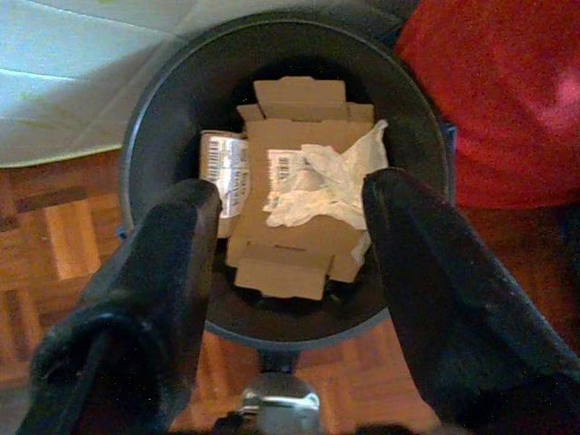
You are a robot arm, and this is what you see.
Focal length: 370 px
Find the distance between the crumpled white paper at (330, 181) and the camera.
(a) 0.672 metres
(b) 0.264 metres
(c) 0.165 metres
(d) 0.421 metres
(d)
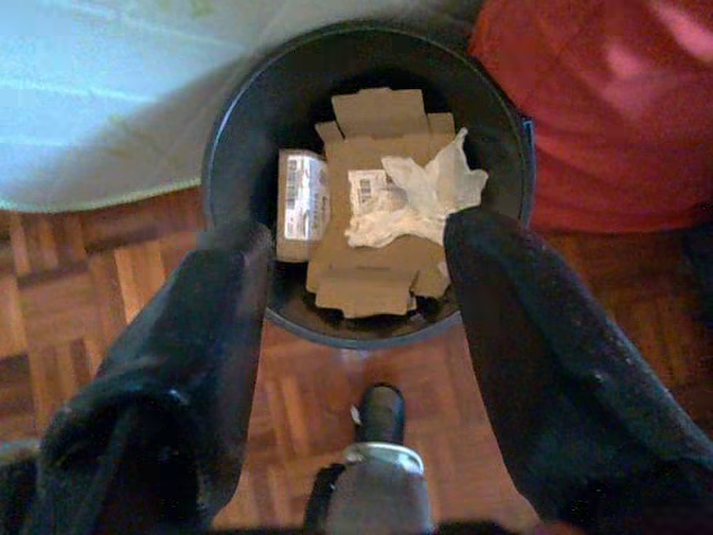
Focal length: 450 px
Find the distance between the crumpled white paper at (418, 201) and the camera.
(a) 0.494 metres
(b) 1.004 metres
(a)
